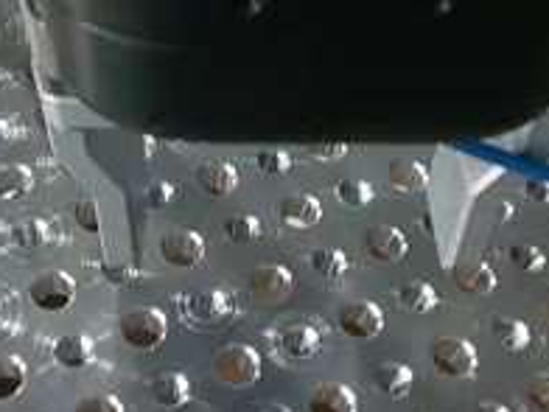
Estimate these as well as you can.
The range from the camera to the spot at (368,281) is 18.3 cm.
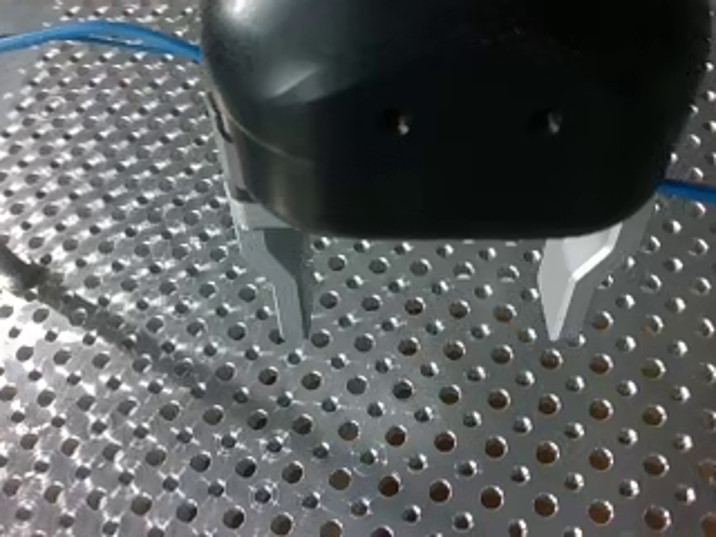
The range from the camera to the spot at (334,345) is 30.2 cm.
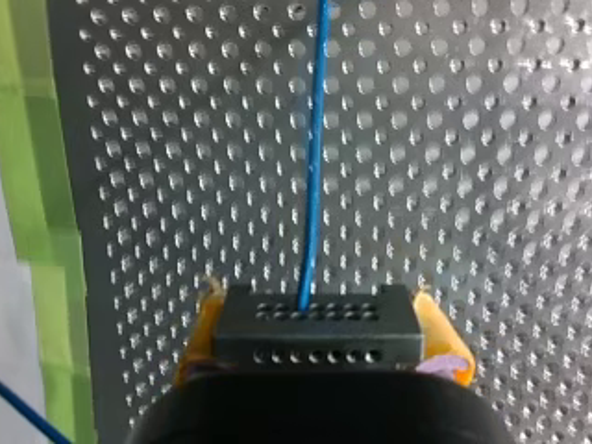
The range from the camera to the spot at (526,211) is 32.4 cm.
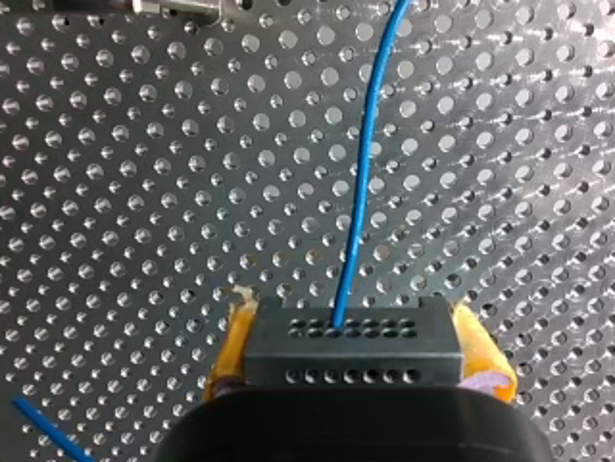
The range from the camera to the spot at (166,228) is 34.5 cm.
